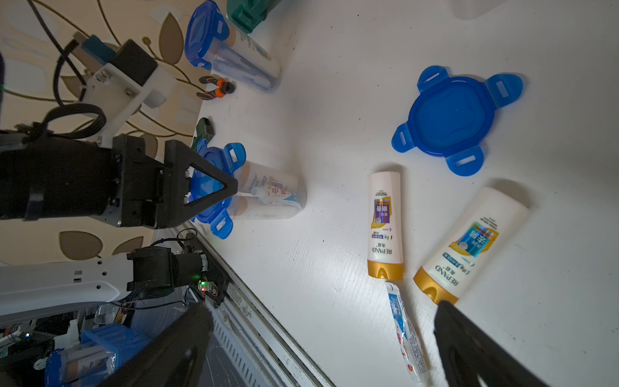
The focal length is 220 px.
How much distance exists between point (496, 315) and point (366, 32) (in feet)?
1.191

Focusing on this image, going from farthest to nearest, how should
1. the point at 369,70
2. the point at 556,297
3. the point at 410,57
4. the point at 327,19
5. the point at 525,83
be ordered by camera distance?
the point at 327,19
the point at 369,70
the point at 410,57
the point at 525,83
the point at 556,297

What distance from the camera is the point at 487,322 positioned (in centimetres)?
21.5

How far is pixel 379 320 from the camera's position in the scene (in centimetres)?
27.8

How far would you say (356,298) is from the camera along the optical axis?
0.298 meters

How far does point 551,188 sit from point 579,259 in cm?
5.8

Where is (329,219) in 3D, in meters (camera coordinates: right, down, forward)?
(0.031, 0.036, 0.333)

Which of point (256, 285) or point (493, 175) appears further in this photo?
point (256, 285)

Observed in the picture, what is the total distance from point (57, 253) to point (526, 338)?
3.024 feet

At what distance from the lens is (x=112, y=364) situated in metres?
0.622

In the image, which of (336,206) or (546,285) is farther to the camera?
(336,206)

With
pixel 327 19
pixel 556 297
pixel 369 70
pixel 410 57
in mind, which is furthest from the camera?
pixel 327 19

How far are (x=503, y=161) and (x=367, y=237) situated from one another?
0.164 m

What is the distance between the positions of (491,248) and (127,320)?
989 mm

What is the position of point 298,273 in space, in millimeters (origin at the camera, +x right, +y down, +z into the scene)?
(-17, 117, 359)

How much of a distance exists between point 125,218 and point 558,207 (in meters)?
0.371

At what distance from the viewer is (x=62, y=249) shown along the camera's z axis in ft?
1.974

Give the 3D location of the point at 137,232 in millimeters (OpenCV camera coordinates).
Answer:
(-523, 109, 709)

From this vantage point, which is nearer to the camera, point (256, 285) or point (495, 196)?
point (495, 196)

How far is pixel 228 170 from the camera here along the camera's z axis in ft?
0.864

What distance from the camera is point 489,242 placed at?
0.198 m

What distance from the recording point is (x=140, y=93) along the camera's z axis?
0.225 meters

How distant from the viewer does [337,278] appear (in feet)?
1.039
